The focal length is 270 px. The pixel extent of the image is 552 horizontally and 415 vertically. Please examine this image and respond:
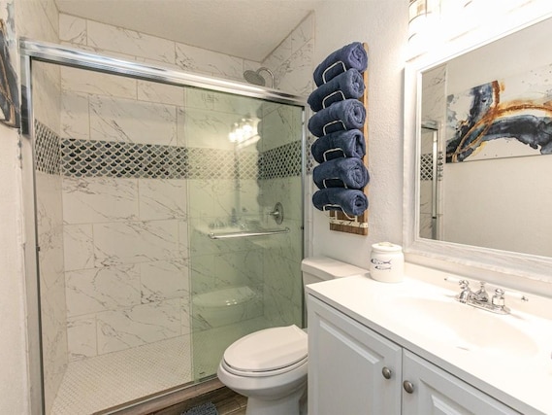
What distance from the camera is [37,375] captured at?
1.24m

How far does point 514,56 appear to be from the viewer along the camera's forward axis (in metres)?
0.82

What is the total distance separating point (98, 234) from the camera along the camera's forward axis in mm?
2035

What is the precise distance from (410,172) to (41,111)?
1906 millimetres

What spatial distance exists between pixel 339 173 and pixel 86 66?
4.23 ft

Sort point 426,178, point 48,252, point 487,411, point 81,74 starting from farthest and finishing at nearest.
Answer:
point 81,74 → point 48,252 → point 426,178 → point 487,411

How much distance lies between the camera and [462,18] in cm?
93

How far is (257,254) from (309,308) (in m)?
1.00

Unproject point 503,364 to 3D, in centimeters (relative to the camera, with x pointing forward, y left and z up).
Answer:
(53, -47, -33)

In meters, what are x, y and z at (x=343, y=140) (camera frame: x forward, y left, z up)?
(1.27, -0.33, 0.32)

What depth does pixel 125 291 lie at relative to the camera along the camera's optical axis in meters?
2.12

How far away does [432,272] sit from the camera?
103 centimetres

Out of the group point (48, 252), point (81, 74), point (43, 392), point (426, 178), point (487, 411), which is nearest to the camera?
point (487, 411)

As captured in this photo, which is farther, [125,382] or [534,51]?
[125,382]

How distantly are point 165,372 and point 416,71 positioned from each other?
7.49 ft

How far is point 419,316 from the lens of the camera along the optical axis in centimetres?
89

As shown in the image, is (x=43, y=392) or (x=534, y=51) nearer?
(x=534, y=51)

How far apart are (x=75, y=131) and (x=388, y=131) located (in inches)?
81.6

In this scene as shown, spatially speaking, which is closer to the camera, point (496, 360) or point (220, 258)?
point (496, 360)

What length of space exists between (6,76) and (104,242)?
4.57 feet

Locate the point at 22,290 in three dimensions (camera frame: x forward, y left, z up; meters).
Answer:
(1.13, 1.03, -0.34)

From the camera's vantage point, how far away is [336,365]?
89 cm

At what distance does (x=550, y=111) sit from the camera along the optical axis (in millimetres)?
735
